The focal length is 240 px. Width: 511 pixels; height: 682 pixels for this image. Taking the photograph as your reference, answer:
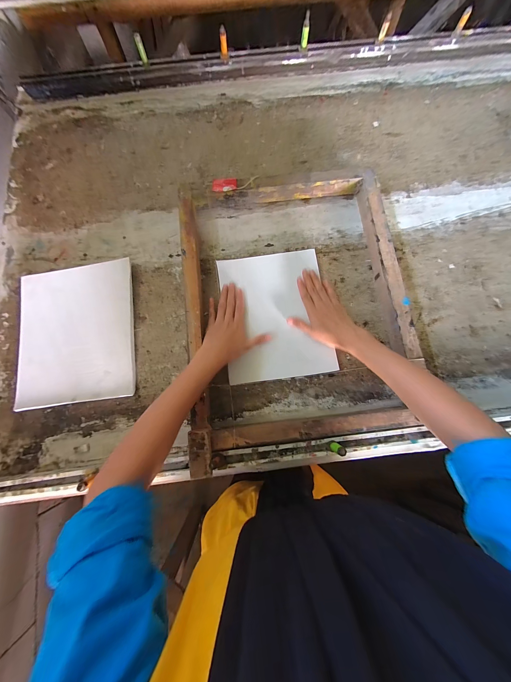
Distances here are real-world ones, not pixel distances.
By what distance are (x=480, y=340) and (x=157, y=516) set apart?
1.43m

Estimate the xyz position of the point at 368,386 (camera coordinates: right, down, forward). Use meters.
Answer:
(0.212, 0.085, 0.443)

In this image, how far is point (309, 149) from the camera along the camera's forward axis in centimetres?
55.3

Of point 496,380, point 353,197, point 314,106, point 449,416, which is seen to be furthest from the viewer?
point 314,106

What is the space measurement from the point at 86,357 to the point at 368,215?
23.96 inches

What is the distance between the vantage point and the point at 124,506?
0.742 feet

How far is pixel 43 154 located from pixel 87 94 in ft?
0.67

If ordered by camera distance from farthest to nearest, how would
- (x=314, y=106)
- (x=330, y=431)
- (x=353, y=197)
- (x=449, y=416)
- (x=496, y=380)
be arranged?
1. (x=314, y=106)
2. (x=353, y=197)
3. (x=496, y=380)
4. (x=330, y=431)
5. (x=449, y=416)

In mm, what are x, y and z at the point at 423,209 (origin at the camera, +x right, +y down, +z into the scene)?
(367, -287, 518)

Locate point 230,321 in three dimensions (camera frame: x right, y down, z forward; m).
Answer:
(-0.047, -0.036, 0.439)

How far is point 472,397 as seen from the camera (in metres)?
0.44

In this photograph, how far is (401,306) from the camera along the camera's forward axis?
0.42m

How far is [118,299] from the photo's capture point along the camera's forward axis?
45.9cm

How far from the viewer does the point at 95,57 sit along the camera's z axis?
1.68 m

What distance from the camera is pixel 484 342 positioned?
0.46 metres

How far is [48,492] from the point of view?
0.37m

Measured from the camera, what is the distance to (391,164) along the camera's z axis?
0.54 metres

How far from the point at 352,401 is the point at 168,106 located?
0.80 metres

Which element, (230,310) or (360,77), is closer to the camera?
(230,310)

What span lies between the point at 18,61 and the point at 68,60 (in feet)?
1.77

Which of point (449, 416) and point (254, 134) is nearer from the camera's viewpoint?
point (449, 416)

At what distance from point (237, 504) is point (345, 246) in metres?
0.55

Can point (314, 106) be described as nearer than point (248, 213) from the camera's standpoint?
No
